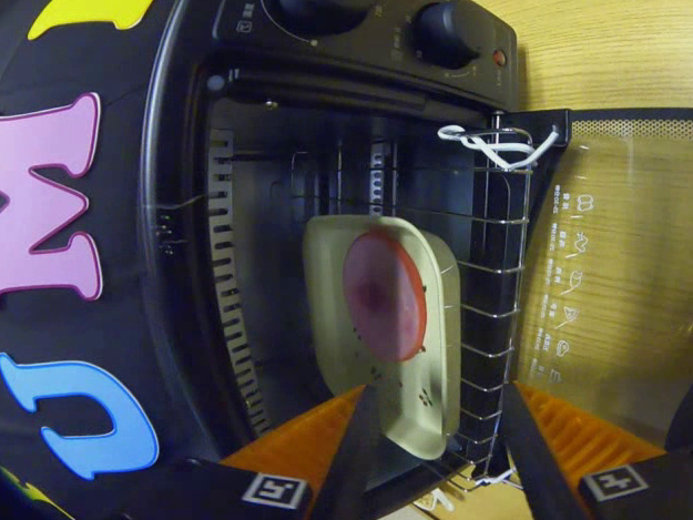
Input: Work out whether the cream plate at pixel (434, 366) or the black toaster oven at pixel (378, 22) is the more distant one. Use a full sentence.
Output: Between the cream plate at pixel (434, 366) and the black toaster oven at pixel (378, 22), the greater distance from the camera belongs to the cream plate.
Input: How far away from the viewer does the point at (333, 444) sit? Use a full sentence.
Output: Measured from the camera, the point at (333, 444) is 10.4 centimetres away.
Input: The point at (333, 444) from the cream plate at pixel (434, 366), distance? Use a full sentence.
Output: The Euclidean distance from the point at (333, 444) to the cream plate at pixel (434, 366) measures 8.3 centimetres.
